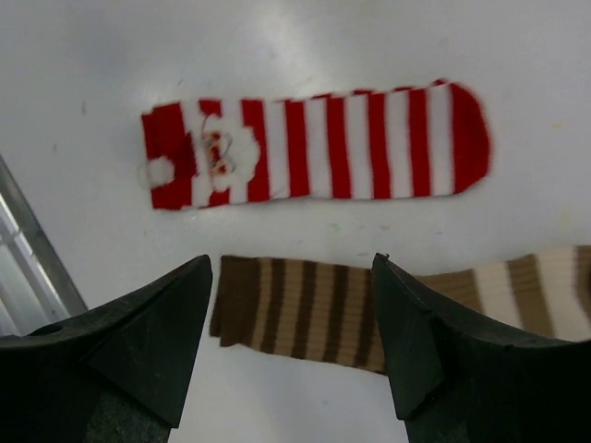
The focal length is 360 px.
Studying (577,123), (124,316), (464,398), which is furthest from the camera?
(577,123)

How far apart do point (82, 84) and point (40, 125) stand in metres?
0.051

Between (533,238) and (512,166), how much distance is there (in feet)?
0.191

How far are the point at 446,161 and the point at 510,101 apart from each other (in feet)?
0.230

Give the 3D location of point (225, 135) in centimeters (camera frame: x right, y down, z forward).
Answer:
(-5.8, -6.4, 27.4)

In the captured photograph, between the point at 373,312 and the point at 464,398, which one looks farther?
the point at 373,312

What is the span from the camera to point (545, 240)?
27.7 cm

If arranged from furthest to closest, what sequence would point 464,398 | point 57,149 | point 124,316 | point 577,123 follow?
point 57,149
point 577,123
point 124,316
point 464,398

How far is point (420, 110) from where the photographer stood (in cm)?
26.7

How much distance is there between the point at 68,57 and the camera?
295 millimetres

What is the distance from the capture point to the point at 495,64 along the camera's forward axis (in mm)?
274

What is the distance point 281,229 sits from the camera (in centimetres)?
29.0

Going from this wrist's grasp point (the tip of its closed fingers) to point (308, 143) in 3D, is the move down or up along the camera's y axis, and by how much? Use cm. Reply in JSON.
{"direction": "up", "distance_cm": 7.6}

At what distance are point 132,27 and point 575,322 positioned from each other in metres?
0.413

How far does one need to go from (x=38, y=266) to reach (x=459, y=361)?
1.143ft

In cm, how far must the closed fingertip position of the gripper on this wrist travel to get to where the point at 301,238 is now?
14.1

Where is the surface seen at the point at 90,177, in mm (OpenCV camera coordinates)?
(-176, -35, 299)

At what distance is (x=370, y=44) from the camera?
10.98 inches

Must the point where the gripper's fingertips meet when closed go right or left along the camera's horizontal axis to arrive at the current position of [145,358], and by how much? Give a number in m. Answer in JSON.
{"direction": "left", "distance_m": 0.033}

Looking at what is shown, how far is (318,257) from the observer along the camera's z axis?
0.952ft

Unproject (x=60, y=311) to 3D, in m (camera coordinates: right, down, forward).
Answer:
(-0.205, 0.078, 0.304)

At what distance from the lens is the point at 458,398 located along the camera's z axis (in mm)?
64

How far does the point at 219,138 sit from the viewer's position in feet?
0.903

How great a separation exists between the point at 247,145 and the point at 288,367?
0.593 feet

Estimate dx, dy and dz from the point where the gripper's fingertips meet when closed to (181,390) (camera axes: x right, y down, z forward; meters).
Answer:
(-0.032, 0.035, -0.038)

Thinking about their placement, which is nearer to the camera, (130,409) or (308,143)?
(130,409)
